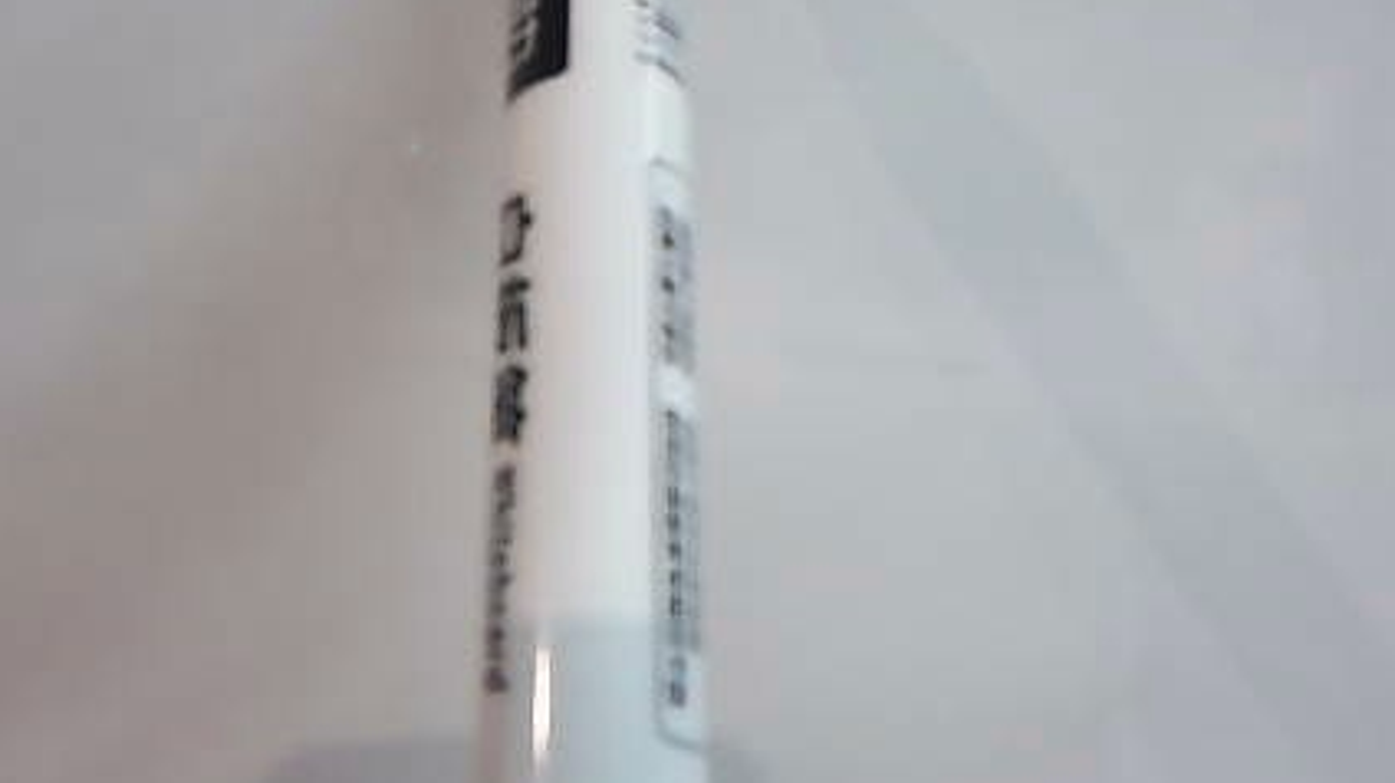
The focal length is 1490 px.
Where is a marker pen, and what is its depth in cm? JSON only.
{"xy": [590, 389], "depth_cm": 10.2}
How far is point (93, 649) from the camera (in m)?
0.220
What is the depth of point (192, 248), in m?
0.189
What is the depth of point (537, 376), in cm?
10.2
